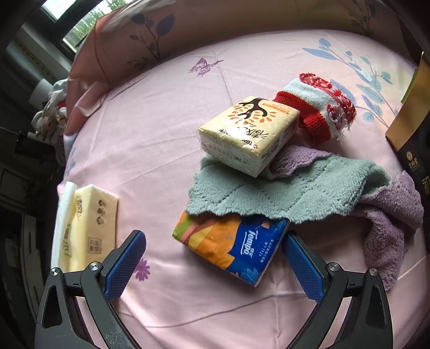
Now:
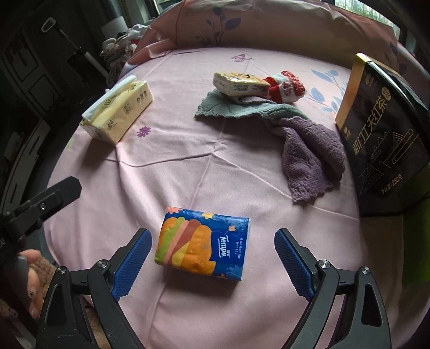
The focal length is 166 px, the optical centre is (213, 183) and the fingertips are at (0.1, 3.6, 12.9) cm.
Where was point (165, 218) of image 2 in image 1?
out of view
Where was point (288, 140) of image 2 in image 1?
[377, 234]
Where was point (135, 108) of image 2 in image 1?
[104, 234]
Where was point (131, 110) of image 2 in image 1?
[101, 243]
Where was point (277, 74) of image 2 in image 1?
[295, 83]
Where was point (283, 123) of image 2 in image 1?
[365, 202]
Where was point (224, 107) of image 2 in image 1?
[257, 194]
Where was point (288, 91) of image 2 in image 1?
[339, 122]
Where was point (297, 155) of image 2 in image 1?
[386, 245]
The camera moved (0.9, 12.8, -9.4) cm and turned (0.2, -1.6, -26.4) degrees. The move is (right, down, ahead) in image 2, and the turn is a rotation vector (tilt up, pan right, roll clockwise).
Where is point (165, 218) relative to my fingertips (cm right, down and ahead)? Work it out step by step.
In image 1: out of view, so can't triangulate
Depth by eye ≈ 12.7 cm
Right of the camera ≈ -3.8 cm
Down from the camera ≈ 2.8 cm
From the fingertips = (right, down, depth) - fingertips = (-3.8, 2.8, 12.7) - (0.1, 3.6, 12.9) = (-3.9, -0.8, -0.2) cm
If I closed now, would that point be between the fingertips? maybe
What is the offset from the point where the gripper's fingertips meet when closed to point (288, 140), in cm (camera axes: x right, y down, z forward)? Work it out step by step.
In image 1: (377, 234)
Lens distortion: too large to triangulate
Depth by eye ≈ 15.7 cm
Right of the camera ≈ 7.8 cm
Down from the camera ≈ -4.5 cm
From the fingertips = (right, down, depth) - fingertips = (7.8, -4.5, 15.7) - (0.1, 3.6, 12.9) = (7.7, -8.1, 2.8) cm
If I closed now, would that point be between the fingertips? no
